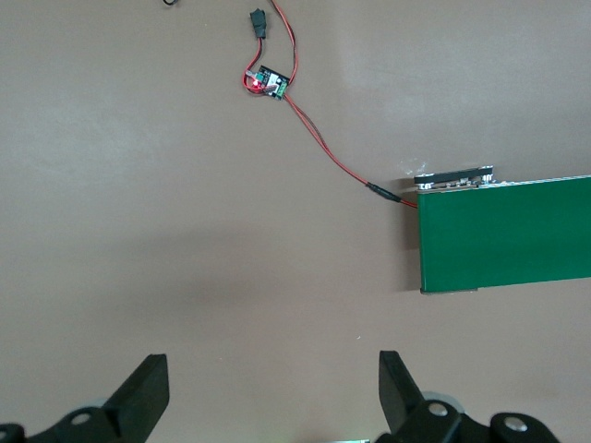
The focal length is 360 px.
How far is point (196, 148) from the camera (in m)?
0.57
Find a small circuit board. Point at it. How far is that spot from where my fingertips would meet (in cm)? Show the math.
Where the fingertips would meet: pixel (275, 360), depth ≈ 16.4 cm
Small circuit board: pixel (270, 78), depth ≈ 53.9 cm
Ahead = object depth - fingertip depth = 53.9 - 16.4 = 37.5 cm
Right of the fingertips ≈ -3.2 cm
Down from the fingertips ≈ -28.4 cm
Distance = sqrt(ahead^2 + right^2 + down^2) = sqrt(37.5^2 + (-3.2)^2 + (-28.4)^2) = 47.1 cm
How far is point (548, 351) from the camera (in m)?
0.62
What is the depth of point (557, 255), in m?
0.51
